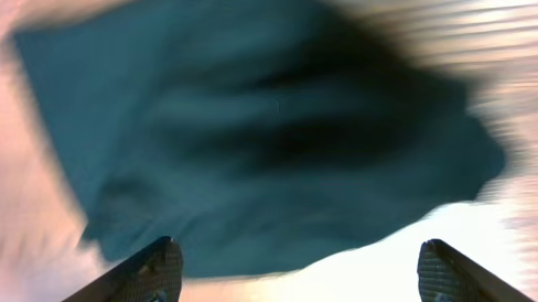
(1) Follow the gripper's pointing line: does it get within 1 inch of the dark fabric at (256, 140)? Yes or no?
Solution: No
(2) Compute the distance along the gripper's forward axis from the finger tips to the dark fabric. (Unit: inches)
Solution: ~6.3 inches
